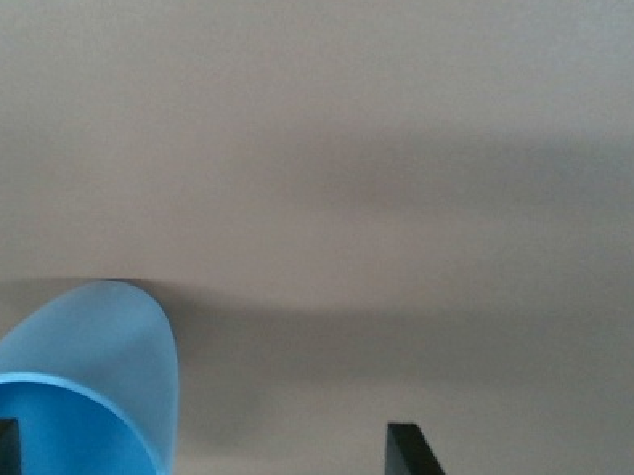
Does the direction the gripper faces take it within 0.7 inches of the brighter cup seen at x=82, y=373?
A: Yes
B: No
B

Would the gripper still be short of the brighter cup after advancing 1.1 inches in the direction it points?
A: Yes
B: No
B

